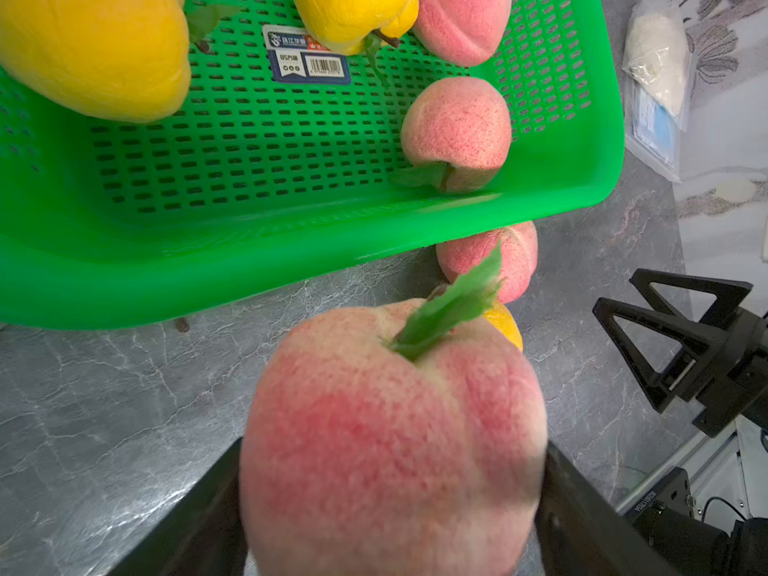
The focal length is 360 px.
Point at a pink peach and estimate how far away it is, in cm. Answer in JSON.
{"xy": [386, 438], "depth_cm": 6.9}
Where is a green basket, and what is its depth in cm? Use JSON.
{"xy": [260, 267], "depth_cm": 11.9}
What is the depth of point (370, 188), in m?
0.251
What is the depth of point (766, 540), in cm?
31.5
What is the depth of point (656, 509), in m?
0.401
